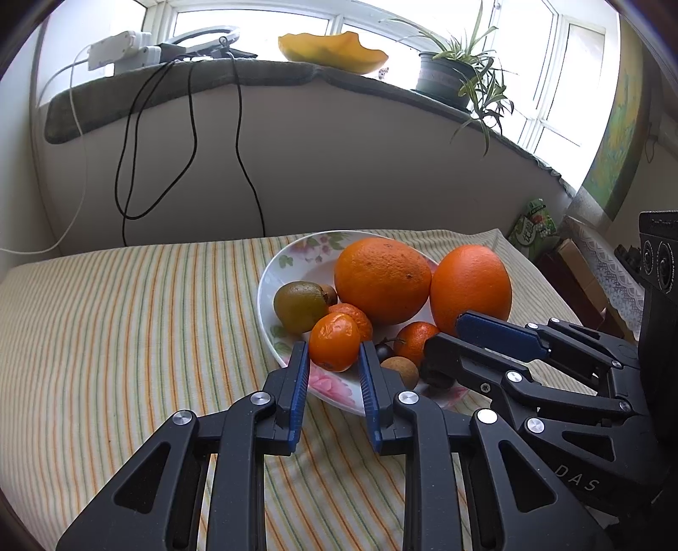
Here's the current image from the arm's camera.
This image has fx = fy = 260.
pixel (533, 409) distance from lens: 2.6 inches
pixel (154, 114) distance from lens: 8.8 inches
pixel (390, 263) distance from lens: 6.8 inches
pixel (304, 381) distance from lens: 3.8 inches
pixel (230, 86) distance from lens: 9.6 inches
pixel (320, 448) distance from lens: 5.2 inches
